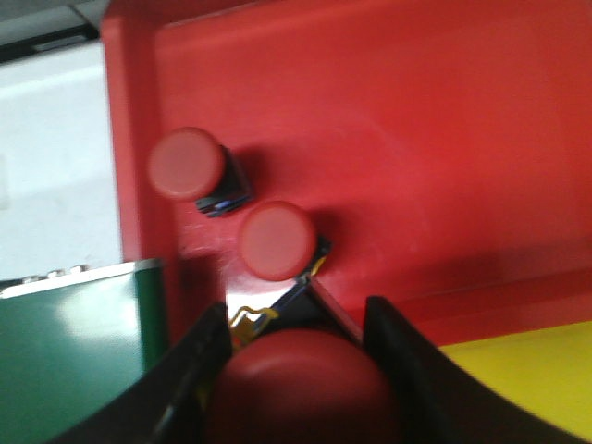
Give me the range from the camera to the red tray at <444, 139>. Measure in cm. 28.7 centimeters
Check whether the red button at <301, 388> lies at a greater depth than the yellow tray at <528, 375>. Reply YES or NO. NO
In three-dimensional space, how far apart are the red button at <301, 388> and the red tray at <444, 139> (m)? 0.236 meters
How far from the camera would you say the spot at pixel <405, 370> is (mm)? 81 millimeters
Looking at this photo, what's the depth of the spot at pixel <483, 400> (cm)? 7.0 centimeters
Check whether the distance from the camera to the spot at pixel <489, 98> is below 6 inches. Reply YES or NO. NO
